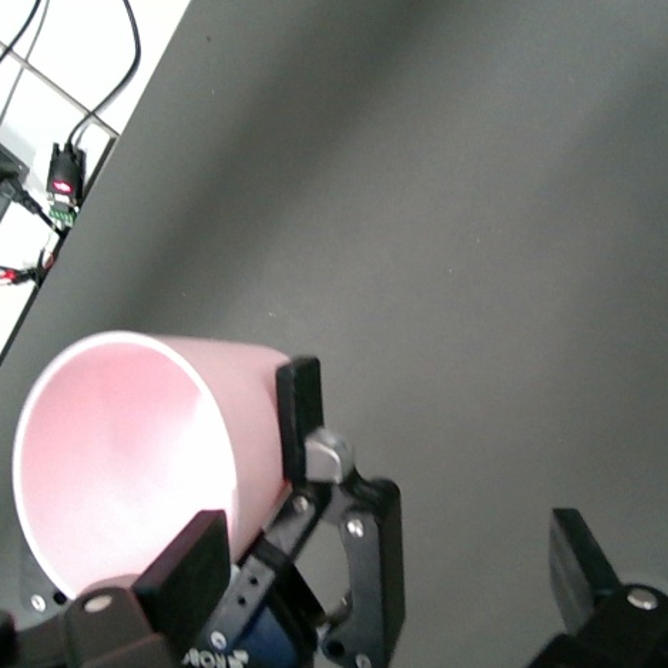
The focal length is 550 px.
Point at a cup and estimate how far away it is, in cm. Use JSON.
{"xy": [133, 439], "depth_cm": 20.2}
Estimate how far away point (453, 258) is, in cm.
57.4
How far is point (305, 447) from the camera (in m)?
0.172
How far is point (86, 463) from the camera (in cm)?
19.1
